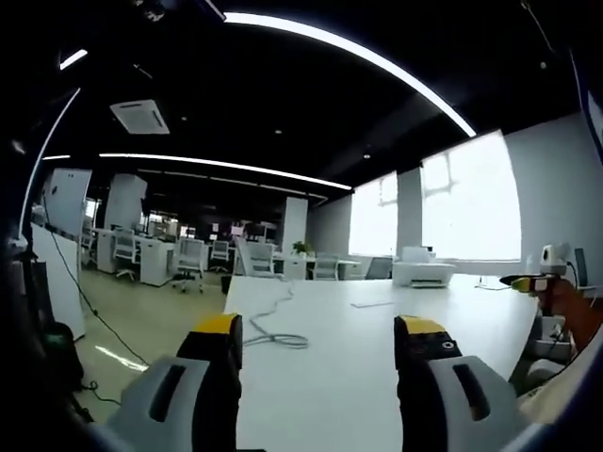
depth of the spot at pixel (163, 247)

267.9 cm.

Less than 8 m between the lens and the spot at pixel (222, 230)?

Yes.

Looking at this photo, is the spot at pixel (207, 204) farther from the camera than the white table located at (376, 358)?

Yes.

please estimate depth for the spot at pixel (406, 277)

117.3 cm.

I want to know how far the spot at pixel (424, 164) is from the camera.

305.2 cm.

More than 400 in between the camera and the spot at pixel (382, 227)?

No.

